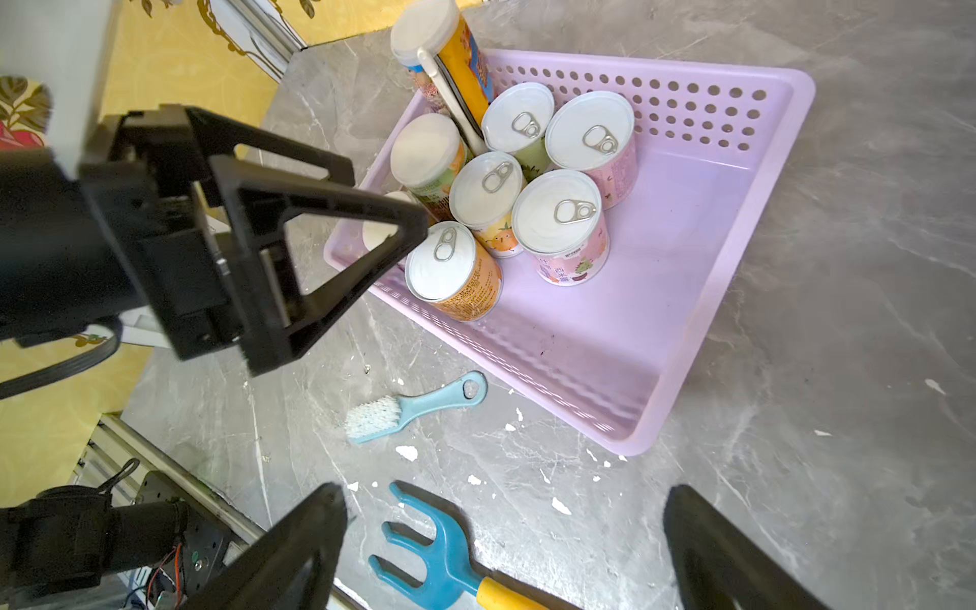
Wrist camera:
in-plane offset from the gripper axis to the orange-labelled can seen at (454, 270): 40 mm left and 22 mm down
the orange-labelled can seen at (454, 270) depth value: 308 mm
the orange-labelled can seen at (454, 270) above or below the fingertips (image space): above
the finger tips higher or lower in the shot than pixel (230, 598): higher
